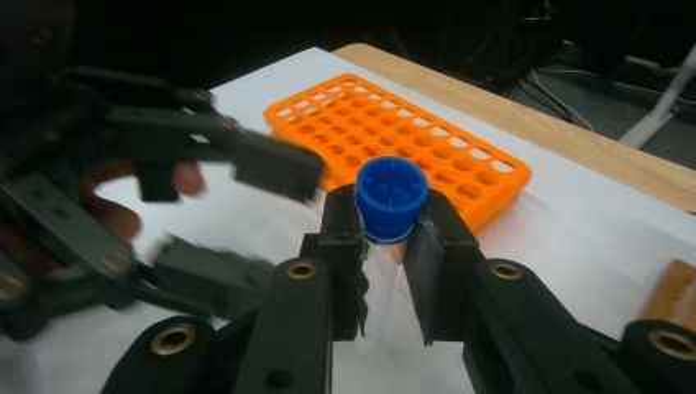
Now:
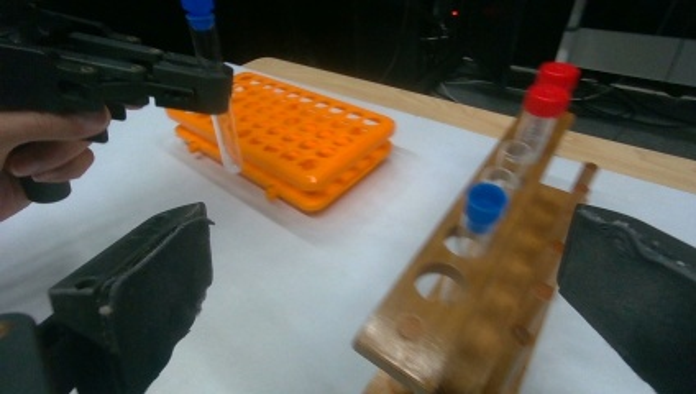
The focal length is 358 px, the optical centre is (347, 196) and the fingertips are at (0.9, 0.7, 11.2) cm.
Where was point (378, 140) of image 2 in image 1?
[512, 193]
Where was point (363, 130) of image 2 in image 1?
[494, 177]
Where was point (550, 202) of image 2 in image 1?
out of view
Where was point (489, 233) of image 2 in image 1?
out of view
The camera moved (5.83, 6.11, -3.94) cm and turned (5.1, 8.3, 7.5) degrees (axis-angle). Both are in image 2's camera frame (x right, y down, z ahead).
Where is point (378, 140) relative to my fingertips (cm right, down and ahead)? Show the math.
Same point in image 1: (512, 193)
Lens distortion: small
Corrected for the turn = (512, 193) rotated by (-5.1, -8.3, -7.5) degrees = (453, 207)
Shift in x = 453 - 378 = 75 px
Pixels from centre = 453 - 347 = 106 px
Depth = (focal length * move right - pixels from centre * move ahead) / shift = (358 * 5.83 - 106 * (-3.94)) / 75 = (2087.14 - (-417.64)) / 75 = 2504.78 / 75 = 33.4 cm
Right of the camera = (x - centre x) * depth / focal length = (378 - 347) * 33.4 / 358 = 2.9 cm
Down from the camera = (y - centre y) * depth / focal length = (140 - 196) * 33.4 / 358 = -5.2 cm
From the fingertips = (right, down, depth) - fingertips = (2.9, -5.2, 33.4) - (0.9, 0.7, 11.2) = (2.0, -5.9, 22.2) cm
Between the fingers? no
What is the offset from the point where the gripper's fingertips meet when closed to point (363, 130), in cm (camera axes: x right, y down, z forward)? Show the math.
Same point in image 1: (494, 177)
Lens distortion: small
Corrected for the turn = (494, 177) rotated by (-5.1, -8.3, -7.5) degrees = (435, 194)
Shift in x = 435 - 363 = 72 px
Pixels from centre = 435 - 347 = 88 px
Depth = (focal length * move right - pixels from centre * move ahead) / shift = (358 * 5.83 - 88 * (-3.94)) / 72 = (2087.14 - (-346.72)) / 72 = 2433.86 / 72 = 33.8 cm
Right of the camera = (x - centre x) * depth / focal length = (363 - 347) * 33.8 / 358 = 1.5 cm
Down from the camera = (y - centre y) * depth / focal length = (130 - 196) * 33.8 / 358 = -6.2 cm
From the fingertips = (right, down, depth) - fingertips = (1.5, -6.2, 33.8) - (0.9, 0.7, 11.2) = (0.6, -6.9, 22.6) cm
Between the fingers? no
